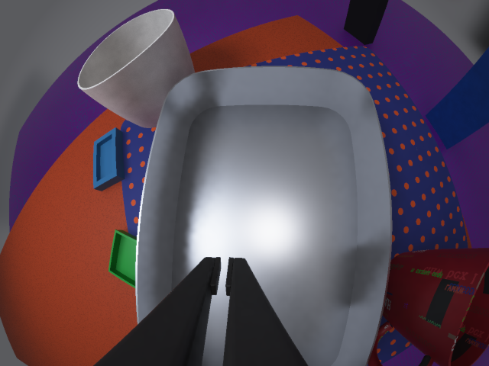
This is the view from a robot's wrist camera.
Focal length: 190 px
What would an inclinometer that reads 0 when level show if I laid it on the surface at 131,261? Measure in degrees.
0

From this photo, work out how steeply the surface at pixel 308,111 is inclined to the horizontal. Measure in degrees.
0

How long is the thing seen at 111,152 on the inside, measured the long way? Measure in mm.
60

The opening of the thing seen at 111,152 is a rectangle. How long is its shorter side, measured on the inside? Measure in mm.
33

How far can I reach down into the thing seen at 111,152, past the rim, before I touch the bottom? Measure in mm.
8

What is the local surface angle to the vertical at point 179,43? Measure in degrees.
2

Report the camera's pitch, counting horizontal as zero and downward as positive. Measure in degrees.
74

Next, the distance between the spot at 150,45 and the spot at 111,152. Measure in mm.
160

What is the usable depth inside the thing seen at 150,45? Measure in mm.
102

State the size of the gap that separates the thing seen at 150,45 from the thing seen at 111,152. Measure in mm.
21

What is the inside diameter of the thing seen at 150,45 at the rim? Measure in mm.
125

